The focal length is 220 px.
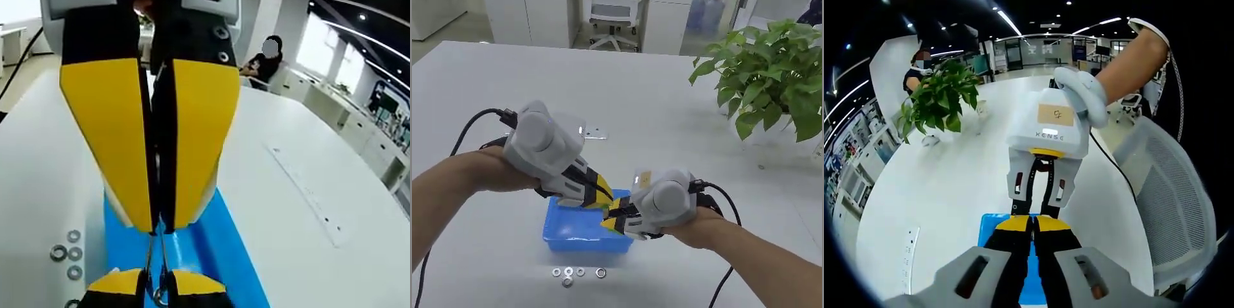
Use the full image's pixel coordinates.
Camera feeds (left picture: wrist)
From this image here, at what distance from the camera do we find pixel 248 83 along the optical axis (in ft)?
7.579

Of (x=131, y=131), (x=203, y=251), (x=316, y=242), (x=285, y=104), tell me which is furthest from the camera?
(x=285, y=104)

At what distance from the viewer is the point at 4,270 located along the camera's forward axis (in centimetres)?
11.8

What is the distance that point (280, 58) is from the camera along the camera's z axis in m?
2.256

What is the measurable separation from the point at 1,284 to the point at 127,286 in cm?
17.0

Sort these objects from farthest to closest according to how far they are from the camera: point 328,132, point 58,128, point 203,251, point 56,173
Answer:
point 328,132
point 58,128
point 56,173
point 203,251

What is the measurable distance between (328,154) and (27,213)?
75.1cm

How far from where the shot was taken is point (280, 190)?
1.222ft

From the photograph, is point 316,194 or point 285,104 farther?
point 285,104

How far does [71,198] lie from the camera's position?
22.3 centimetres

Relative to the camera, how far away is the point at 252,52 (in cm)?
407.7

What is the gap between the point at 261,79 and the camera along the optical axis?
2.360 metres

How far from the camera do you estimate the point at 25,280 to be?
12.4cm

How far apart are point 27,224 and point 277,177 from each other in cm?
40.9

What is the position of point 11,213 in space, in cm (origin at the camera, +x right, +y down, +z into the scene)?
(-22.1, 6.6, 17.0)

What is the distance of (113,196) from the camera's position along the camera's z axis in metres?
0.051

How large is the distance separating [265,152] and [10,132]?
521 millimetres

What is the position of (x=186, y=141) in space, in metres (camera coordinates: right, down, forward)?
(-0.005, -0.003, 0.057)

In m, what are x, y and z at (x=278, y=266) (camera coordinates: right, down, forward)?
(0.101, 0.138, 0.239)

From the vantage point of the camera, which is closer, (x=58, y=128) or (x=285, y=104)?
(x=58, y=128)

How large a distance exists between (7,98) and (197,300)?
283.1 cm

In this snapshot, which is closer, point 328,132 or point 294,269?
point 294,269

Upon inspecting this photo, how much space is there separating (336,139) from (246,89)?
0.438m
